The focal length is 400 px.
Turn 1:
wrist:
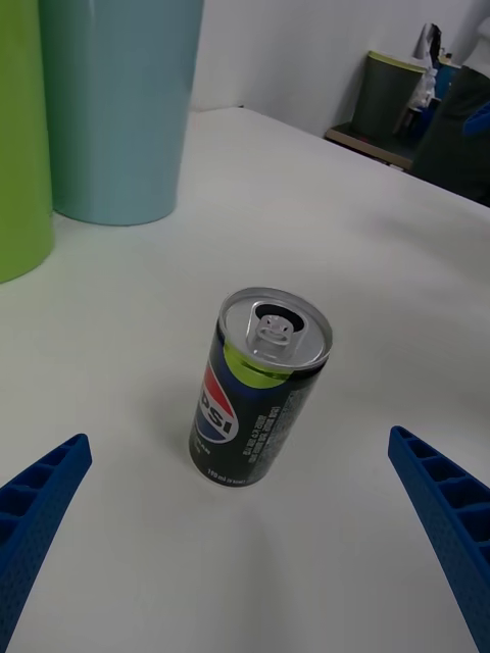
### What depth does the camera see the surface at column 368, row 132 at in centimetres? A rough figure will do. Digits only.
147

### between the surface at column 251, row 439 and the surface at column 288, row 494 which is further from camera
surface at column 288, row 494

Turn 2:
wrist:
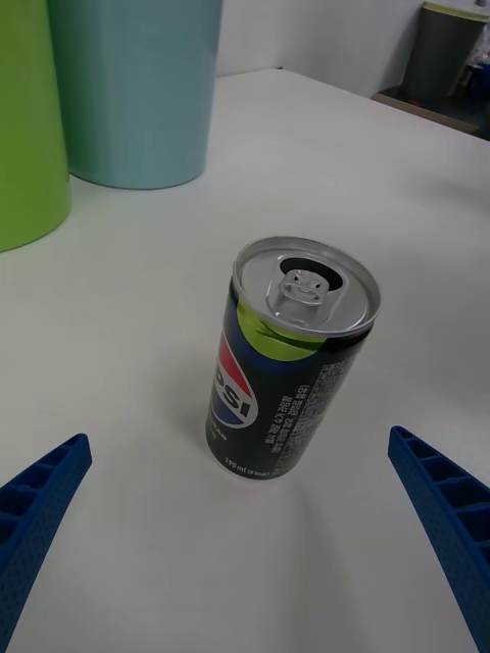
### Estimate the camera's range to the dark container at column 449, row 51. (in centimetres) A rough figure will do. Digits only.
124

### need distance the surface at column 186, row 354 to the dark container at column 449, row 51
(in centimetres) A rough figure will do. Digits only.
150

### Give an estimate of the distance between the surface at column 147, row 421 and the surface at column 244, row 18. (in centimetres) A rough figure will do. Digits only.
73

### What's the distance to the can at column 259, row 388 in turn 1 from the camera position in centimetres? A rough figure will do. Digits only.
17

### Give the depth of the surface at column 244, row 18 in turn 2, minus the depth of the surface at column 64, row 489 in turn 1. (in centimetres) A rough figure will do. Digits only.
54

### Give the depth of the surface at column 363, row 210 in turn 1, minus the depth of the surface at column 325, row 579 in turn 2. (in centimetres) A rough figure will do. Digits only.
41

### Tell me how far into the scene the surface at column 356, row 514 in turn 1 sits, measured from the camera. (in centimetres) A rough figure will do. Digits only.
22

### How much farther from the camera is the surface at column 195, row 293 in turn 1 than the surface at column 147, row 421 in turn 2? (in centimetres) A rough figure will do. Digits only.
14

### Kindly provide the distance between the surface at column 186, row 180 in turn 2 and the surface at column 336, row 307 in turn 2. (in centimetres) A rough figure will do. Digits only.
30

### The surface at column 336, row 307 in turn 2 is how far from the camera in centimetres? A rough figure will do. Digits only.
13

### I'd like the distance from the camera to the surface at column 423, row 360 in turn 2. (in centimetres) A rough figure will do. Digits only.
26

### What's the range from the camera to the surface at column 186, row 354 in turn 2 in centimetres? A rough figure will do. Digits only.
24

